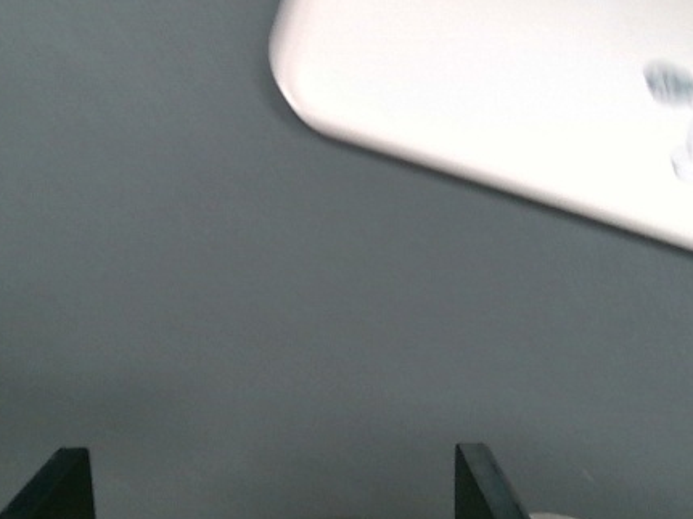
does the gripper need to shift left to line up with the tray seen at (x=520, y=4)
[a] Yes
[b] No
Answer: [b]
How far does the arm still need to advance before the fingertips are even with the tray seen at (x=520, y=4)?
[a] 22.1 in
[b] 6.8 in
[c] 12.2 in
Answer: [b]
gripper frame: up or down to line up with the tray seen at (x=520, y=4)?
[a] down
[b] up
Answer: [b]
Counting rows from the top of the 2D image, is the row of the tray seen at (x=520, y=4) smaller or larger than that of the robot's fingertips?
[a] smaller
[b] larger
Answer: [a]
